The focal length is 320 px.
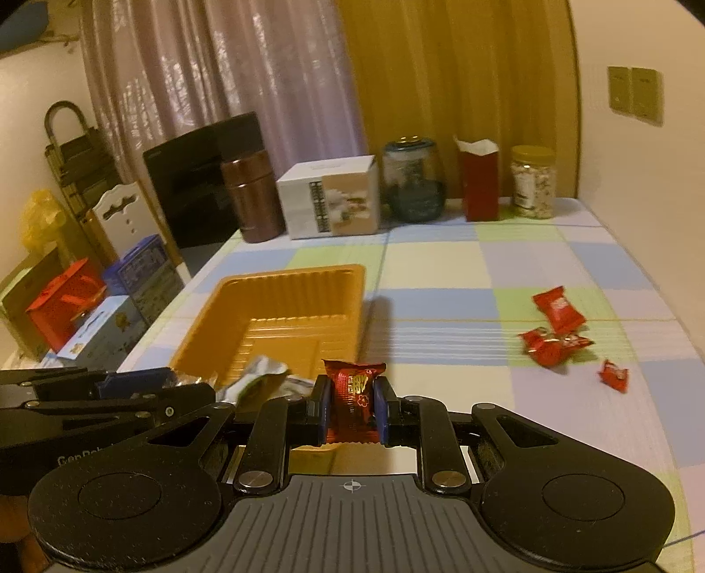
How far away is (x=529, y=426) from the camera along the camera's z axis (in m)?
0.073

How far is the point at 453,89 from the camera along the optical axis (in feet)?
1.837

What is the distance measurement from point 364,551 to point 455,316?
392 millimetres

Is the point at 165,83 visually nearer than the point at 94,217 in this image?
No

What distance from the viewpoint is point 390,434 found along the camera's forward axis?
91 mm

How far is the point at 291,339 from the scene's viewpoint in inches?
17.04

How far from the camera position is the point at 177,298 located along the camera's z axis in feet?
1.899

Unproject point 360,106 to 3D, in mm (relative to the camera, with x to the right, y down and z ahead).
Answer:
(21, -430, 622)

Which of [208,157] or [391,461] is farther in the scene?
[208,157]

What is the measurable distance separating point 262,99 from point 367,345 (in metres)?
1.524

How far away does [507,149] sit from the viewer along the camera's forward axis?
0.615 m

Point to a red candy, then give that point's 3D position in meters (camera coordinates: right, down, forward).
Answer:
(352, 396), at (0.001, 0.037, 0.131)

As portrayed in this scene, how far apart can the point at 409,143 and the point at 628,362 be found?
51.6 cm

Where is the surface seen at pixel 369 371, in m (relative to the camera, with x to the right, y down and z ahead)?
(0.008, 0.029, 0.140)

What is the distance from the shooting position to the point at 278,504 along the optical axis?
50 millimetres

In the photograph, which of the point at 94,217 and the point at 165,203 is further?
the point at 94,217

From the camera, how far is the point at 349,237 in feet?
2.113

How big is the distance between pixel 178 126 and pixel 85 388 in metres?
1.857
